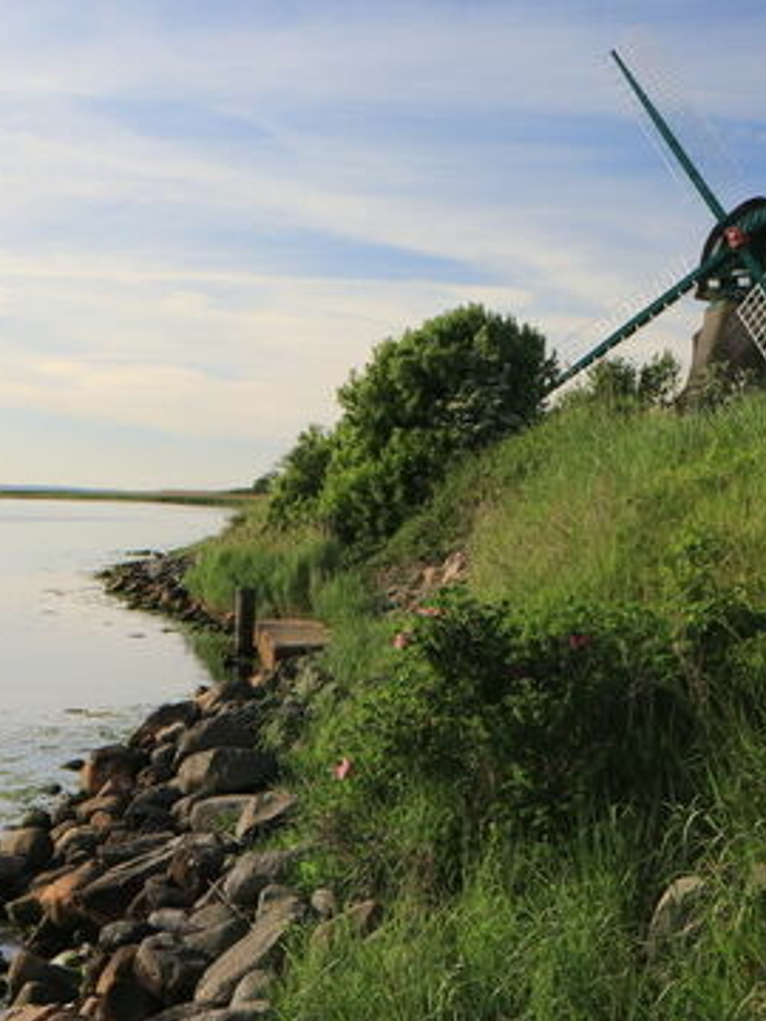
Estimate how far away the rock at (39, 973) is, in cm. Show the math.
Endpoints: (7, 979), (79, 979)
True span ~ 37.4 cm
Span in pixels = 79 - 7 = 72 px
Focal length ~ 1380 px
Distance from the camera = focal length * true span / span in pixels = 1380 * 37.4 / 72 = 716.8 cm
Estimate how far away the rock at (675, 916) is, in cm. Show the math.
Endpoints: (689, 874), (665, 946)
True span ~ 27.8 cm
Span in pixels = sqrt((689 - 665)**2 + (946 - 874)**2) = 76 px
Distance from the camera = focal length * true span / span in pixels = 1380 * 27.8 / 76 = 504.8 cm
